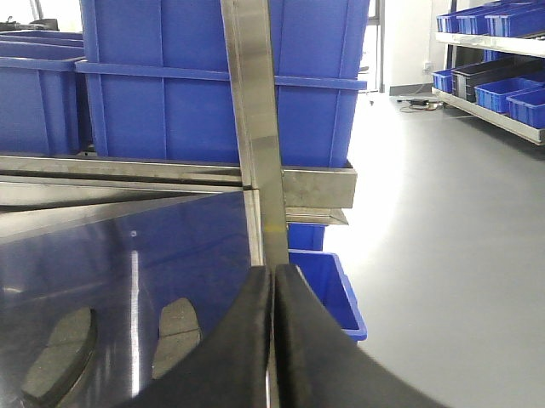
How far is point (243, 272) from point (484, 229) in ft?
7.627

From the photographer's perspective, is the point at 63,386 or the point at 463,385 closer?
the point at 63,386

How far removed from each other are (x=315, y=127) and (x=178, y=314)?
1.515 ft

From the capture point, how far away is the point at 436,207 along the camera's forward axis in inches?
106.46

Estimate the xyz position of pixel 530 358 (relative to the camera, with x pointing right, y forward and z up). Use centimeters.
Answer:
(93.7, 152.7, -60.2)

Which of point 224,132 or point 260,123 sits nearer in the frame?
point 260,123

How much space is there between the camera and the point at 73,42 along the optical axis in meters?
0.915

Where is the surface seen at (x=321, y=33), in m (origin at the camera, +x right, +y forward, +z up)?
(0.081, 0.686, 0.259)

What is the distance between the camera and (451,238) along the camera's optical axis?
233.8cm

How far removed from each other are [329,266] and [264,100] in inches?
33.66

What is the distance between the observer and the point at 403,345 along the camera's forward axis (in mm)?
1624

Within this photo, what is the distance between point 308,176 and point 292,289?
0.639 meters

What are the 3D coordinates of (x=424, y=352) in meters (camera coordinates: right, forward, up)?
(0.572, 1.585, -0.602)

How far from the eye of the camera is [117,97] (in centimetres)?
69.9

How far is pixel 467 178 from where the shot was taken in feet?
10.178

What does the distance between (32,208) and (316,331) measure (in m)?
0.721

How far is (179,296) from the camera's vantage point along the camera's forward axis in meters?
0.409

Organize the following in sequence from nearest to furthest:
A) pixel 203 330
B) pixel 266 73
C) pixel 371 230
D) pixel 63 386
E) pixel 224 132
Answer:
1. pixel 63 386
2. pixel 203 330
3. pixel 266 73
4. pixel 224 132
5. pixel 371 230

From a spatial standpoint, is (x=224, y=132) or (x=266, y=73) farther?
(x=224, y=132)

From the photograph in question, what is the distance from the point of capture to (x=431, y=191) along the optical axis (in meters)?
2.945

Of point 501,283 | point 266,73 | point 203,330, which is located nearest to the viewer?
point 203,330

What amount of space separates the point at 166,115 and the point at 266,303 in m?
0.657

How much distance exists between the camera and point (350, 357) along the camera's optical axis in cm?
7.3
